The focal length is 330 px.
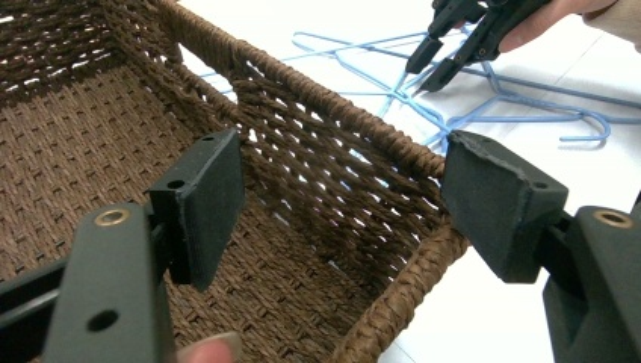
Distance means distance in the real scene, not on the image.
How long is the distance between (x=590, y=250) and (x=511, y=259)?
0.73 inches

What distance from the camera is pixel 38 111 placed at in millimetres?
291

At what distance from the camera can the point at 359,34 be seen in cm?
41.6

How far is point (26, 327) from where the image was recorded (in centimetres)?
6.2

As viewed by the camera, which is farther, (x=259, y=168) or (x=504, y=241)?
(x=259, y=168)

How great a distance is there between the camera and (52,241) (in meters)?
0.215

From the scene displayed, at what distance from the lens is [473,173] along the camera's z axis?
0.300ft

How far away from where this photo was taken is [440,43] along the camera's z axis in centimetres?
32.7

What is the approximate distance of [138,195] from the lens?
0.241 m

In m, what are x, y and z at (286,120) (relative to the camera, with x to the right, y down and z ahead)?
(-0.018, -0.033, 0.176)

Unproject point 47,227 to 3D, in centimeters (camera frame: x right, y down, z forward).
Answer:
(-18.6, 3.1, 22.1)

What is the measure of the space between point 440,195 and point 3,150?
33.2 cm

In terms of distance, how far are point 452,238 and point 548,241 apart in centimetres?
2.5

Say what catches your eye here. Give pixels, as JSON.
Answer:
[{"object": "hangers", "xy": [513, 97]}]

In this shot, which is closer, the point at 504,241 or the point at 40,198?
the point at 504,241

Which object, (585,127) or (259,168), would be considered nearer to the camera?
(259,168)

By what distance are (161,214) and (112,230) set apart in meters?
0.010

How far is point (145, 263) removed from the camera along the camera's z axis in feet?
0.199
